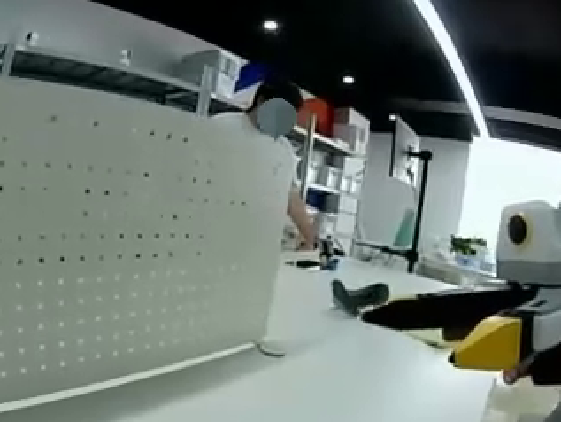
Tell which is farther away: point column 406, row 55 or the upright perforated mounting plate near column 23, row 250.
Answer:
Looks like point column 406, row 55.
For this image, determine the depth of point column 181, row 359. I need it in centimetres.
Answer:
Estimated at 52.1 cm.
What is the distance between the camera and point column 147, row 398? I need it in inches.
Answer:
Its depth is about 16.2 in.
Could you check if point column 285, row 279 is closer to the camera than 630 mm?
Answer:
no
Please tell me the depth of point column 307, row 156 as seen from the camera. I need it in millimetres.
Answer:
3905 mm.
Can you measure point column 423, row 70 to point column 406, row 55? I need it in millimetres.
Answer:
Estimated: 404 mm.
